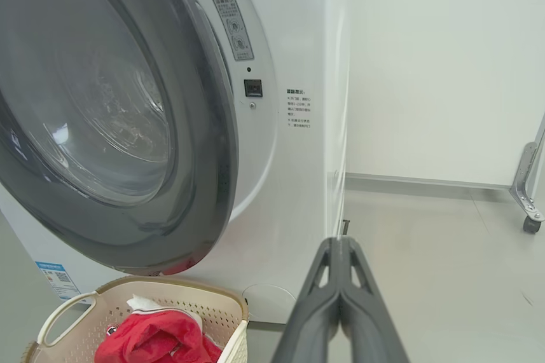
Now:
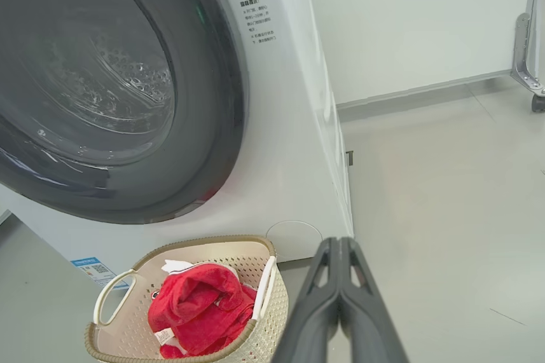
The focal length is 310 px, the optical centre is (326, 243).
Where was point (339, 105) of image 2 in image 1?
[348, 175]
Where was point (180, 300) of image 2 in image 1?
[136, 346]
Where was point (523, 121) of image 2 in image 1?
[513, 237]
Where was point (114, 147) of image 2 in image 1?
[119, 170]
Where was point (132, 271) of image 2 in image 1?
[95, 293]
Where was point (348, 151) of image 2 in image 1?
[345, 220]
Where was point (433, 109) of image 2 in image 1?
[433, 201]
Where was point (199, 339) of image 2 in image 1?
out of view
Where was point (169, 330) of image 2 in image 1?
out of view
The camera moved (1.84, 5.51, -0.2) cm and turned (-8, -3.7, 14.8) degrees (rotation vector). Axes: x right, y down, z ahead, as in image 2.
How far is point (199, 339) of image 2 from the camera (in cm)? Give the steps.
Same point in image 1: out of view, so can't triangulate
Depth ≈ 52.9 cm
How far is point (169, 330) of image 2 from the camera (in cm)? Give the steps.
Same point in image 1: out of view, so can't triangulate
Depth ≈ 54.0 cm
